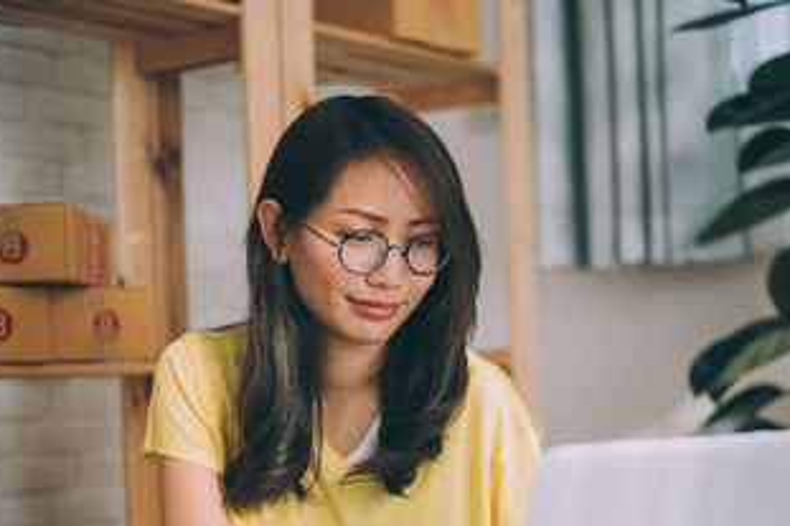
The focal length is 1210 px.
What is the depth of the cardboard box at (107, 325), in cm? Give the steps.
Edge pixels: (48, 324), (152, 324)
Real size ~ 18.0 cm
Size in the image = 152 - 48 = 104 px
Depth = focal length * real size / size in the image = 1210 * 18.0 / 104 = 209.4 cm
